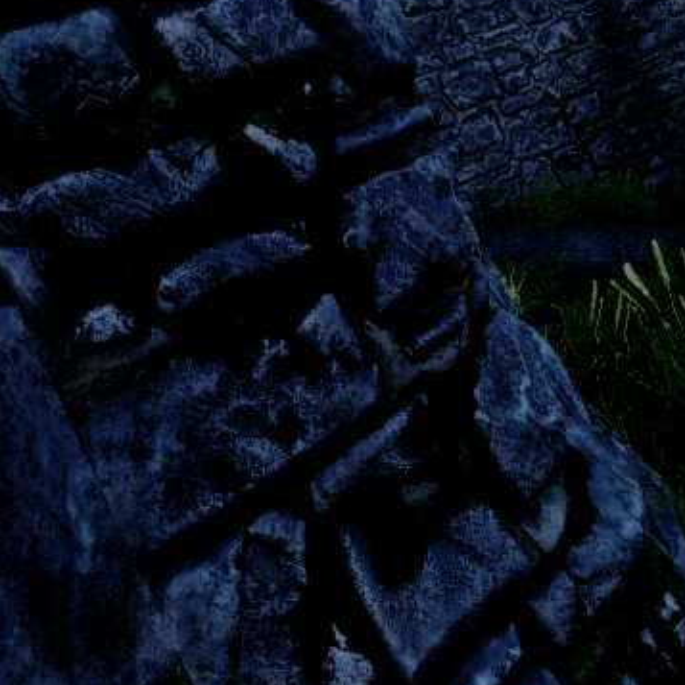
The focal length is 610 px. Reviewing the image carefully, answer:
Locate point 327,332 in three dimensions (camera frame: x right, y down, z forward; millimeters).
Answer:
(-49, -33, 1791)

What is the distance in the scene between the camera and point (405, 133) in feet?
6.86

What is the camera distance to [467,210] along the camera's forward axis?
36.6ft

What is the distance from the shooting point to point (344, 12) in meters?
1.99

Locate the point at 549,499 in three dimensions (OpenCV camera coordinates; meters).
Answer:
(0.69, 0.52, 2.24)

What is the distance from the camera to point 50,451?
982mm

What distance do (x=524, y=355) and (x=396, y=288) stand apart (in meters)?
0.65

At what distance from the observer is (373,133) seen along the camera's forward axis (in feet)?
6.49

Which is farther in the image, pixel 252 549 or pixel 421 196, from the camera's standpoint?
pixel 421 196

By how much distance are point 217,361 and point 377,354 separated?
0.51 metres

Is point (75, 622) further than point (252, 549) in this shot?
No

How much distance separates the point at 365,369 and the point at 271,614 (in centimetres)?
69

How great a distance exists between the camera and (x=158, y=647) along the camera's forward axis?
1108 mm

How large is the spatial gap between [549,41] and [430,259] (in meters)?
11.7

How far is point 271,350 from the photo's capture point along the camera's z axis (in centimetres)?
170

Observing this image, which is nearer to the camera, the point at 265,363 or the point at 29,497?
the point at 29,497

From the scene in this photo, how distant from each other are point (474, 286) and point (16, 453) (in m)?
1.69

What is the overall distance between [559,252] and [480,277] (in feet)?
27.5

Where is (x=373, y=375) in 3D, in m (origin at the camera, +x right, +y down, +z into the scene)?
(0.08, 0.09, 1.84)

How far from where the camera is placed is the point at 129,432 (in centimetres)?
144

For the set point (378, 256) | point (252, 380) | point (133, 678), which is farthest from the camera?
point (378, 256)

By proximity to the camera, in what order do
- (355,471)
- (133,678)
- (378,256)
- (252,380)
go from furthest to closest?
1. (378,256)
2. (355,471)
3. (252,380)
4. (133,678)

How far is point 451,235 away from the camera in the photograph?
86.0 inches
